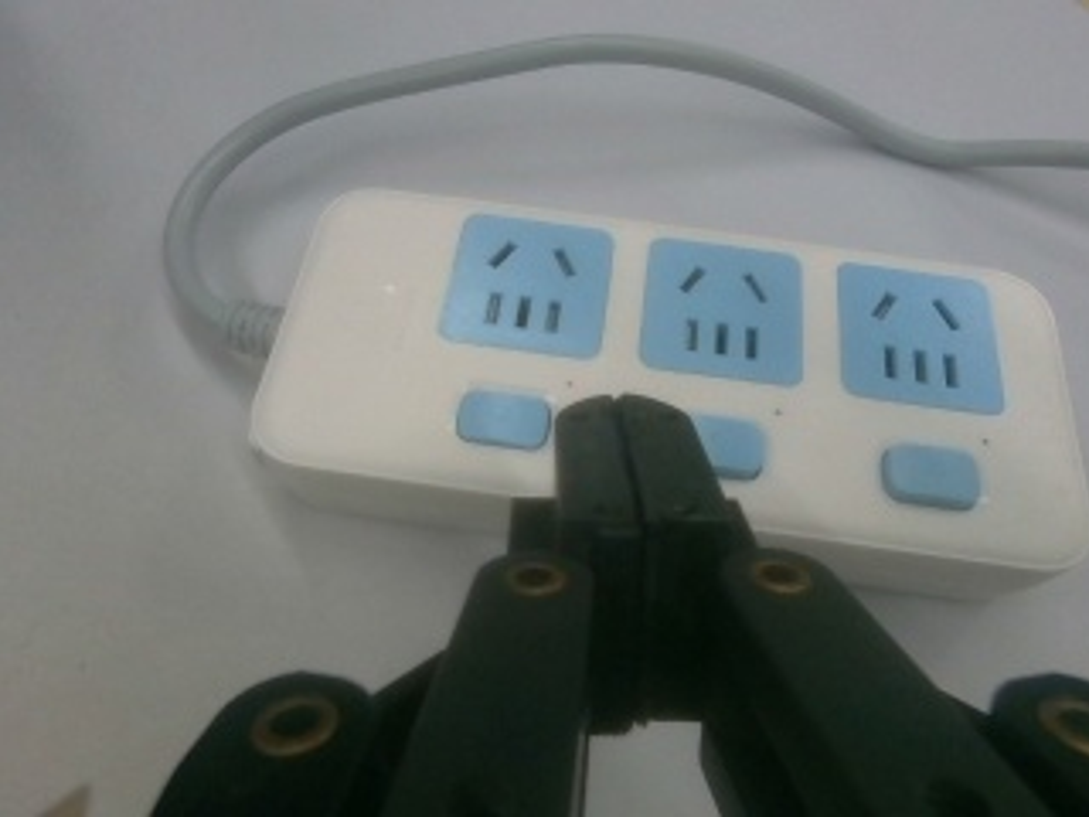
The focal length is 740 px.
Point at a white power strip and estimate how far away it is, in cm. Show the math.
Position in the image: (859, 365)
Opposite edges: (281, 336), (1076, 448)
Span in pixels = √((1076 − 281)² + (448 − 336)²) = 803 px
True span ≈ 16.5 cm
Distance = focal length × true span / span in pixels = 740 × 16.5 / 803 = 15.2 cm
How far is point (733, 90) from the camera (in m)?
0.236
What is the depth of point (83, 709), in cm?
14.8
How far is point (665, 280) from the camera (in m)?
0.164
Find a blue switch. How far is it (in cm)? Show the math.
Position in the image: (930, 471)
Opposite edges: (881, 472), (979, 481)
Span in pixels = √((979 − 881)² + (481 − 472)²) = 98 px
True span ≈ 1.9 cm
Distance = focal length × true span / span in pixels = 740 × 1.9 / 98 = 14.3 cm
